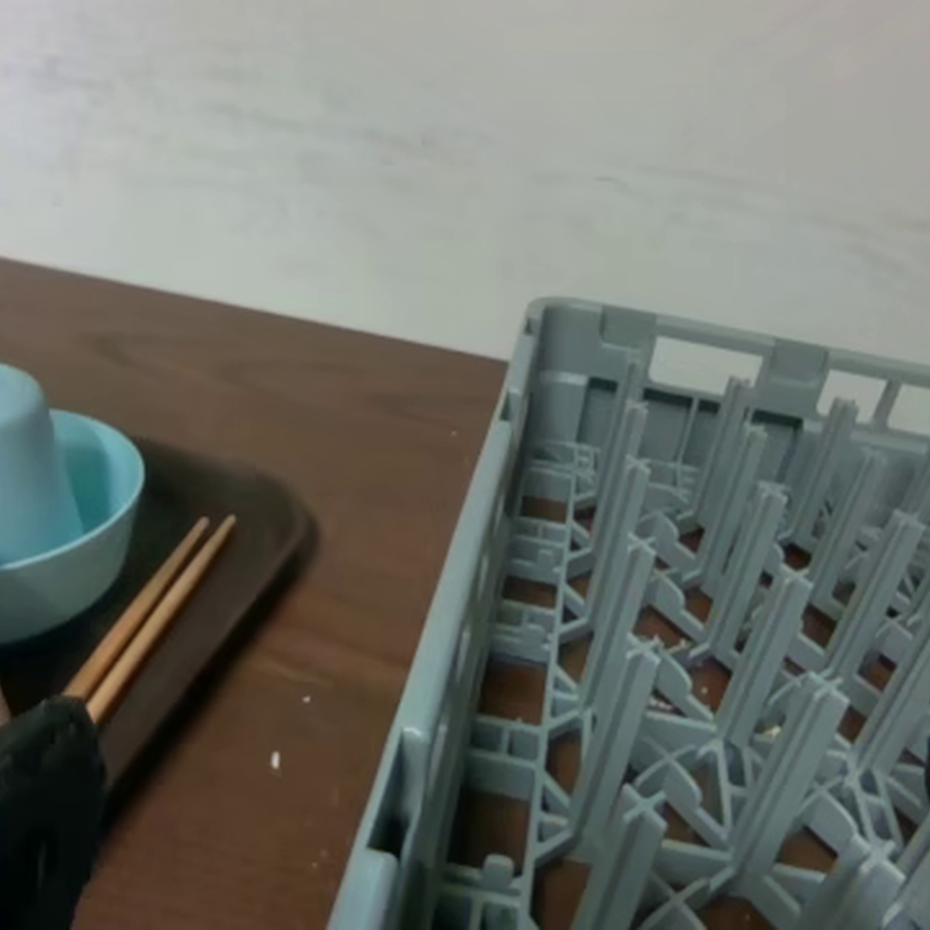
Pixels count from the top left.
Is the dark brown serving tray at x=197, y=489 less than 0.21 meters from where the fingers end?
no
